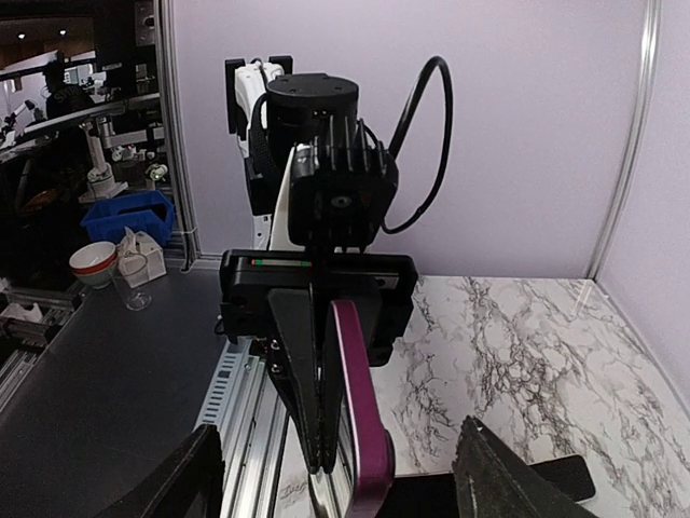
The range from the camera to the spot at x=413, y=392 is 21.0 inches.
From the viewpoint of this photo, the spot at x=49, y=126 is 23.3 inches away.
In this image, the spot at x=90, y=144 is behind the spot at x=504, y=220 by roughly 11.8 inches.
